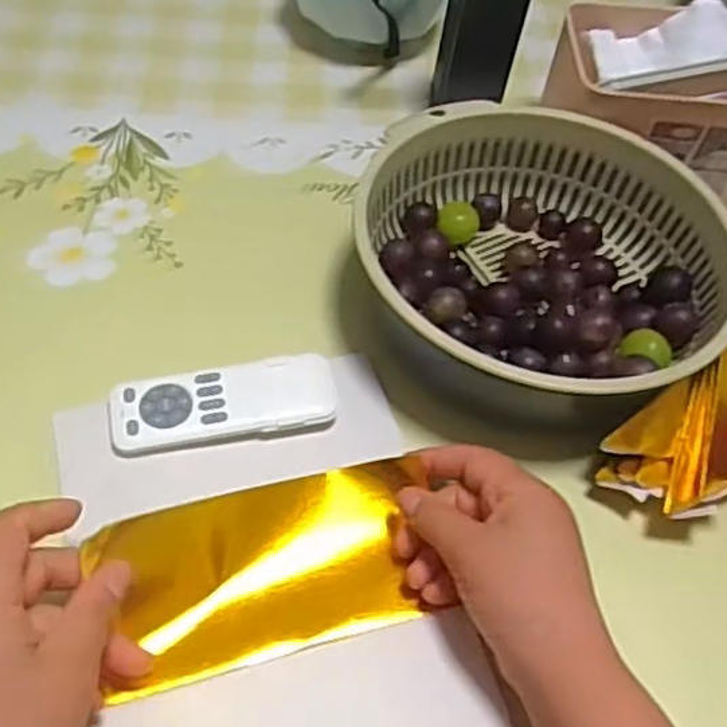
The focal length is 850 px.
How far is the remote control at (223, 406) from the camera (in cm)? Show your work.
Edges: (108, 422), (336, 387)
Real size parallel to the image plane ≈ 13.2 cm
Size in pixels = √((336 − 108)² + (422 − 387)²) = 231 px
Distance from the camera = focal length × real size ÷ size in pixels = 850 × 13.2 ÷ 231 = 48.6 cm
